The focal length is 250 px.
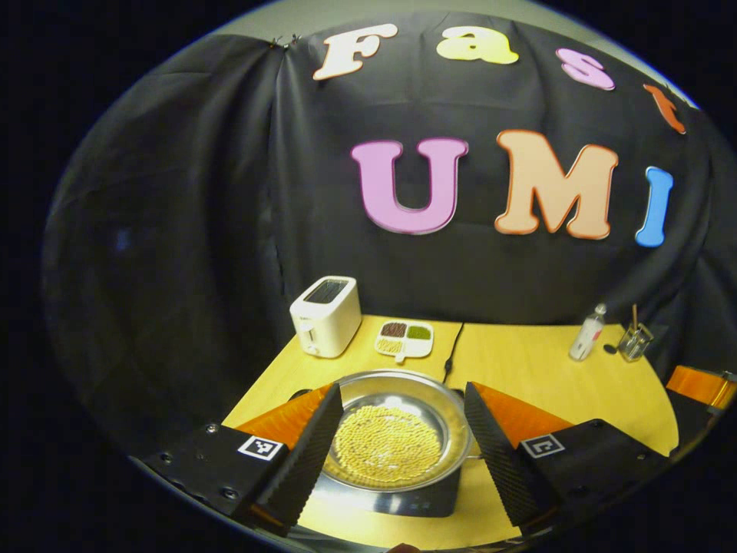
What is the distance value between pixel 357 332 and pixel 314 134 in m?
0.667

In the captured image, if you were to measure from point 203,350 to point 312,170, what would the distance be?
2.542 ft

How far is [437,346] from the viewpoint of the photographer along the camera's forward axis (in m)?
0.599

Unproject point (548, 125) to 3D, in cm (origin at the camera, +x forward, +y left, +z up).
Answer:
(38.9, -44.7, 45.9)

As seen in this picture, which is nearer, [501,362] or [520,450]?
[520,450]

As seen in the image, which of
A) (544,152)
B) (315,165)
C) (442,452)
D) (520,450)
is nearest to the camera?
(520,450)

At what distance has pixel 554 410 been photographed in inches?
13.67

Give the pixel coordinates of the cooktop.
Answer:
[401, 503]

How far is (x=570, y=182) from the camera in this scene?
43.4cm

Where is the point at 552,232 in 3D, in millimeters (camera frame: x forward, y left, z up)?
(509, -483, 138)

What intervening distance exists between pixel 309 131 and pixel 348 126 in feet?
0.402

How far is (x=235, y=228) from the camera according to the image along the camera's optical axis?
80.7 centimetres

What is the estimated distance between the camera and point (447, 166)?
1.710 ft

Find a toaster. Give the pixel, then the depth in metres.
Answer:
(325, 315), 0.545 metres

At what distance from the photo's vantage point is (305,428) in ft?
0.274

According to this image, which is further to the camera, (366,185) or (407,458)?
(366,185)

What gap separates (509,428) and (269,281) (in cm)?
92.3

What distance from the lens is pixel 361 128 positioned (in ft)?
1.794

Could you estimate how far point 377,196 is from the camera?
23.99 inches

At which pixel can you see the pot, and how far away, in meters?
(391, 439), 0.331 meters
